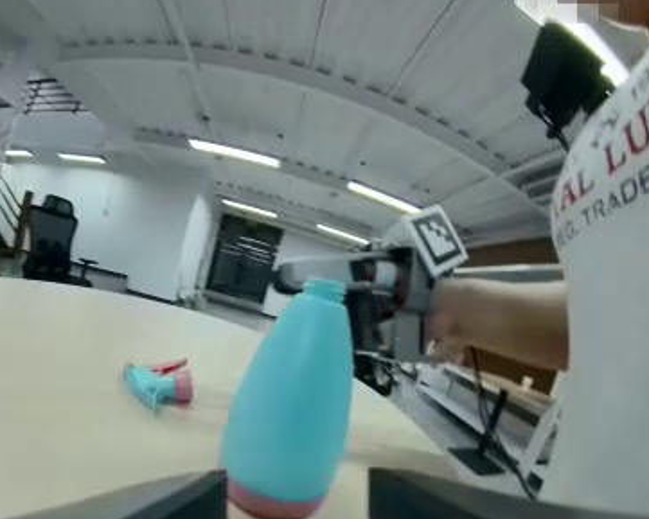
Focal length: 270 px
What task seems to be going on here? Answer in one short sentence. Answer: Someone seems to be using grippers to handle a spray bottle whose spray head is off.
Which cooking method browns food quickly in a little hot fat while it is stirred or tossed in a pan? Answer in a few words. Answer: Sautéing
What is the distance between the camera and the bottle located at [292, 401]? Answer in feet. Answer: 0.5 feet
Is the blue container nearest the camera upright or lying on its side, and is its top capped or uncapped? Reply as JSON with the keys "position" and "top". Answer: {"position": "upright", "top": "uncapped"}
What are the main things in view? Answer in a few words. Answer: Blue bottle, spray nozzle, table, office chair, person, gripper
